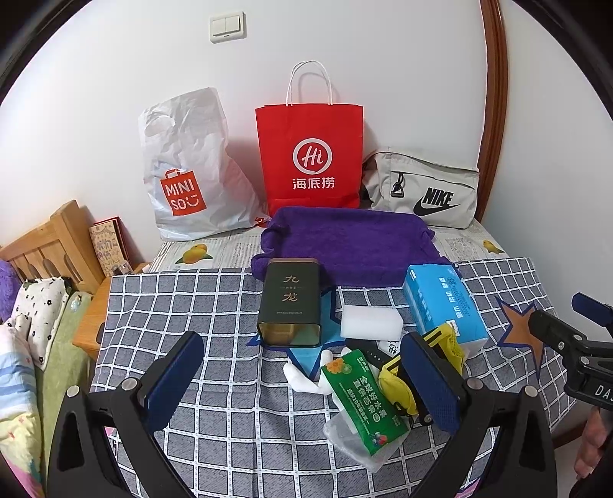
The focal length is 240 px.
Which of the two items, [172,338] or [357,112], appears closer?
[172,338]

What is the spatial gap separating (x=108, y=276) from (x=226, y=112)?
2.418 feet

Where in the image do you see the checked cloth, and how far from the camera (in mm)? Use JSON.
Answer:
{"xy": [184, 307], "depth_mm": 363}

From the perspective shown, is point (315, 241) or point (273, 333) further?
point (315, 241)

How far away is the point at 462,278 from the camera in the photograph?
0.394 meters

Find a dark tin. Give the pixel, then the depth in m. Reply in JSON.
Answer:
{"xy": [291, 303], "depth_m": 0.296}

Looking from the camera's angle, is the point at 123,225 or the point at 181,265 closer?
the point at 181,265

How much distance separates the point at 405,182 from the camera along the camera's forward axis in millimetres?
505

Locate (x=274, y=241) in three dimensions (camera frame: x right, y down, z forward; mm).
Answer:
(-54, -48, 450)

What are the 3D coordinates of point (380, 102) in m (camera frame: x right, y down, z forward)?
(0.210, -0.441, 0.496)

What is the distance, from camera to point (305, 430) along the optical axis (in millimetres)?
227

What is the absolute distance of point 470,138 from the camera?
545 millimetres

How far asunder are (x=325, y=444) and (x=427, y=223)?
1.771 feet

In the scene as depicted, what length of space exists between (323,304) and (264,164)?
33.1 cm

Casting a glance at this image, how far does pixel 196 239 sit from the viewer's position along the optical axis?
0.517 meters

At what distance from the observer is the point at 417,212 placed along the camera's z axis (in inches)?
20.45

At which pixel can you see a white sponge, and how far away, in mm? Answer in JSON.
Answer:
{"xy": [372, 322], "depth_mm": 289}

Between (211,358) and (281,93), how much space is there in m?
0.597

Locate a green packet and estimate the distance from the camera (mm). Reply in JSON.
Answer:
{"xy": [362, 402], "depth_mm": 223}

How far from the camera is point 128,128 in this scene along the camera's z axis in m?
0.458

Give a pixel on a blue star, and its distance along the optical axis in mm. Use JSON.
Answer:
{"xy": [330, 326], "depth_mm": 340}

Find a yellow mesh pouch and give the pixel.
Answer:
(448, 345)

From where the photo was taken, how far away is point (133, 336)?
309mm
